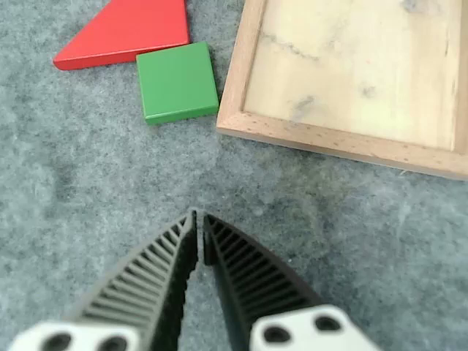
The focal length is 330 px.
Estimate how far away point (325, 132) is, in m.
0.16
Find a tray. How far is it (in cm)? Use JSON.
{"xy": [329, 142], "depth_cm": 15.6}
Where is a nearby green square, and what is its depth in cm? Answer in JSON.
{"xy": [178, 81], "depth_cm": 16.6}
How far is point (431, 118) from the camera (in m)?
0.16
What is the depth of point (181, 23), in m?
0.18
